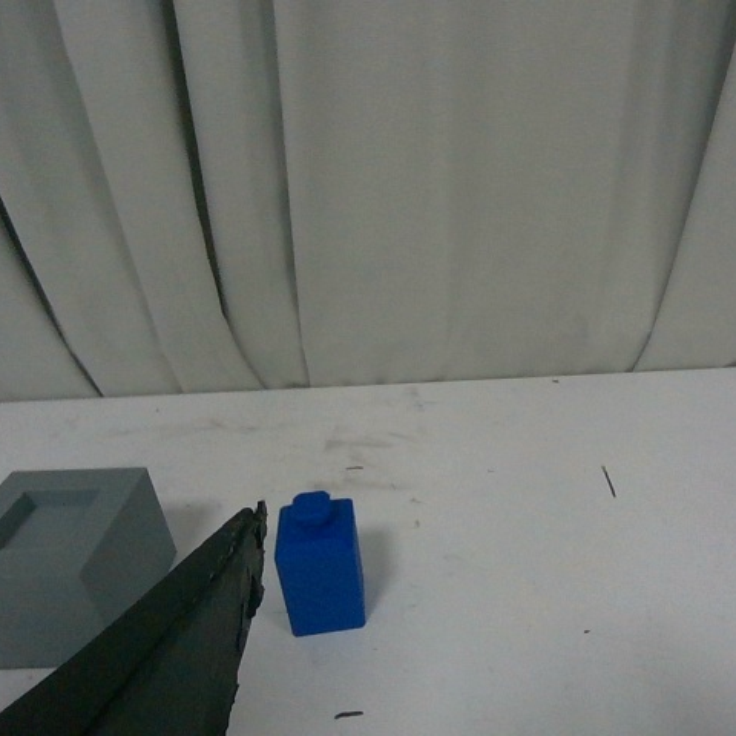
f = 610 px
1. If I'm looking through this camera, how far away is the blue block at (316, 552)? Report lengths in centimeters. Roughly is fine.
That's 34 cm.
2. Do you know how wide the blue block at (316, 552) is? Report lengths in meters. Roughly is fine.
0.05 m
